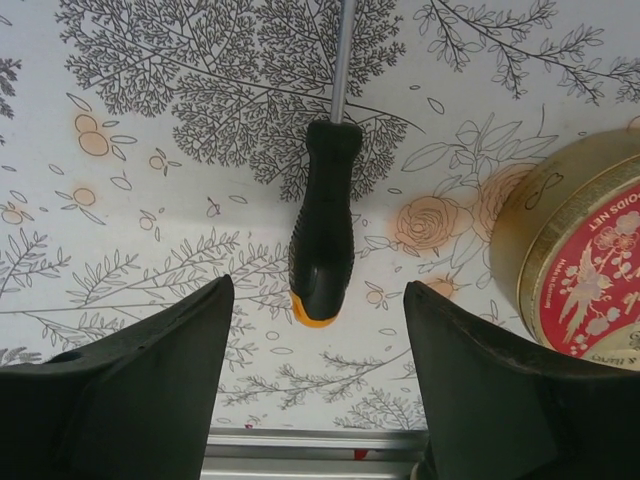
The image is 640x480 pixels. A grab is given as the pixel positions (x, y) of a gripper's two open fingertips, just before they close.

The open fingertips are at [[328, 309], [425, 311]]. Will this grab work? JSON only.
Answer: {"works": false, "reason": "finger_hits_object"}

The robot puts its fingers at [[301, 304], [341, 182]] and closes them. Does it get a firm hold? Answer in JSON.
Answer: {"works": false, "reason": "finger_hits_object"}

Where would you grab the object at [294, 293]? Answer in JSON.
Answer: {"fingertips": [[266, 219], [378, 225]]}

